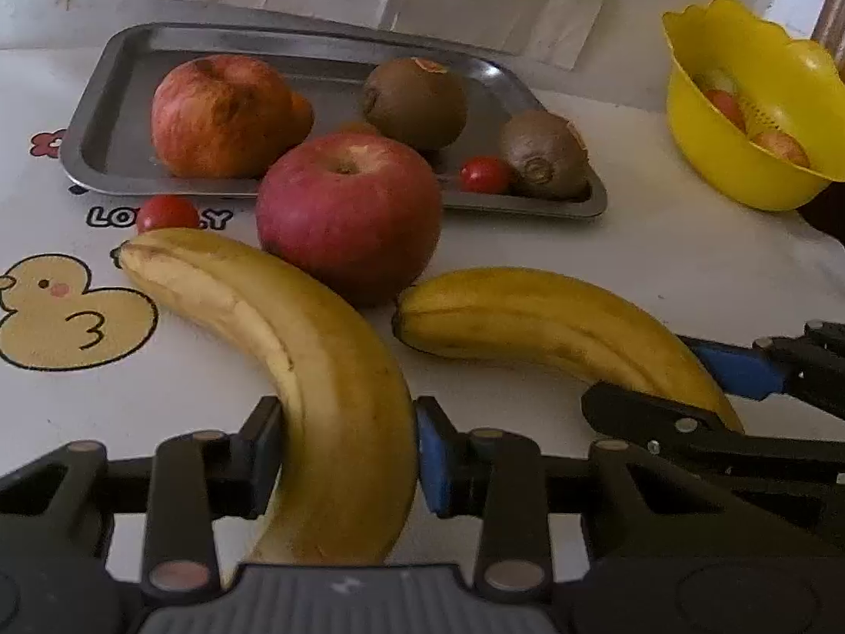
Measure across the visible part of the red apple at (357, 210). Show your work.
Physical size ~ 6.8 cm
Edges: (277, 161), (431, 256)
Size in pixels = sqrt((431 - 277)**2 + (256 - 161)**2) = 181 px
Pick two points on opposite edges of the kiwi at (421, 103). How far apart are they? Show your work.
Physical size ~ 6.3 cm
Edges: (366, 80), (465, 122)
Size in pixels = sqrt((465 - 366)**2 + (122 - 80)**2) = 108 px
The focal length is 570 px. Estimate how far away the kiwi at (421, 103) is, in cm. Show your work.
Distance = focal length * physical size / size in pixels = 570 * 6.3 / 108 = 33.2 cm
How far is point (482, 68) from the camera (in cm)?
43.0
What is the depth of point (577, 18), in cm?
42.8
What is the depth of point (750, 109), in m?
0.449
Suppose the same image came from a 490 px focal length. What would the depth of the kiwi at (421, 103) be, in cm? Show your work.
Distance = focal length * physical size / size in pixels = 490 * 6.3 / 108 = 28.6 cm
